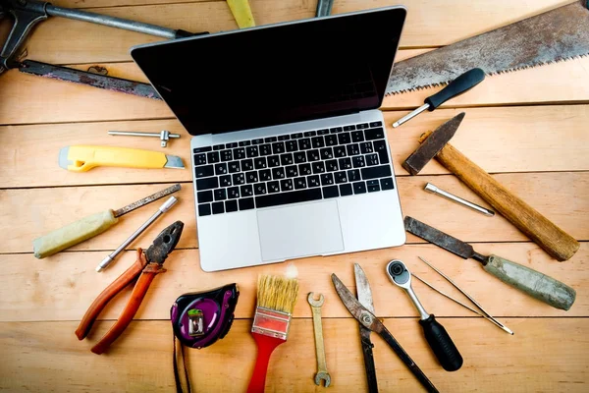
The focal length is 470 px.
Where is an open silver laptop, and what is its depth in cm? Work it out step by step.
Location: (287, 135)
Edges: (263, 27), (310, 254)
Size in the image = √((310 − 263)² + (254 − 27)²) = 232 px
Real size ≈ 30.9 cm
Depth = focal length × real size ÷ size in the image = 470 × 30.9 ÷ 232 = 62.6 cm
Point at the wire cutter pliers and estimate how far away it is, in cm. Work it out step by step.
Location: (139, 290)
Edges: (91, 350), (181, 221)
Size in the image = √((181 − 91)² + (350 − 221)²) = 157 px
Real size ≈ 20.6 cm
Depth = focal length × real size ÷ size in the image = 470 × 20.6 ÷ 157 = 61.7 cm
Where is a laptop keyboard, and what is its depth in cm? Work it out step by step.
Location: (292, 169)
Edges: (197, 183), (388, 155)
Size in the image = √((388 − 197)² + (183 − 155)²) = 193 px
Real size ≈ 25.9 cm
Depth = focal length × real size ÷ size in the image = 470 × 25.9 ÷ 193 = 63.1 cm
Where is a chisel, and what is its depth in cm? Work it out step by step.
Location: (501, 267)
Edges: (404, 222), (573, 301)
Size in the image = √((573 − 404)² + (301 − 222)²) = 187 px
Real size ≈ 23.8 cm
Depth = focal length × real size ÷ size in the image = 470 × 23.8 ÷ 187 = 59.8 cm
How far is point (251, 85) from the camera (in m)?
0.568
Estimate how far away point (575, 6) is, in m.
0.672
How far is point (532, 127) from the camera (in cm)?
65.5
